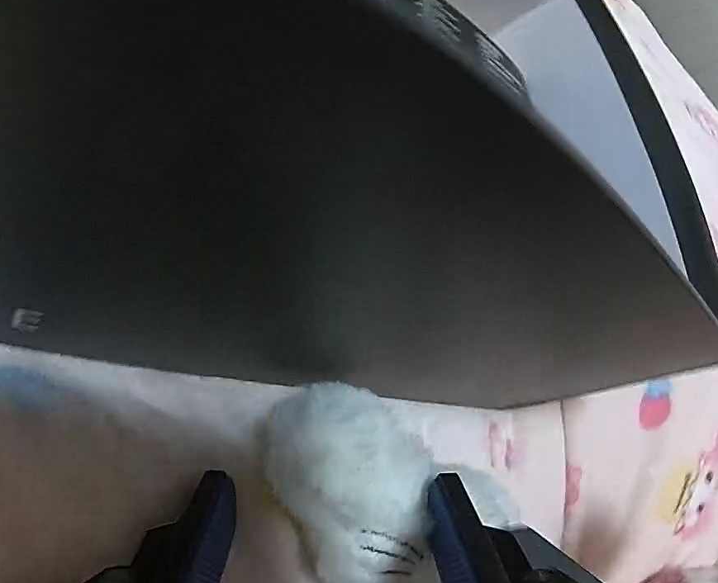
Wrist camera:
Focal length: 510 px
[request] Which is closest to the camera between the spot at (75,299) and the spot at (716,145)?
[reply] The spot at (75,299)
[request] does the spot at (645,154) exceed 40 centimetres in distance from the camera
(yes/no)
[reply] No
[request] Would you say the spot at (281,571) lies more than 20 centimetres from where the camera is? (yes/no)
[reply] No
[request] Given the spot at (140,480) and the spot at (539,495), return the one farther from the camera.
[reply] The spot at (539,495)
[request] Let me know the depth of the spot at (328,487). Use cm. Roughly is fine. Spell it out.
[reply] Eleven centimetres
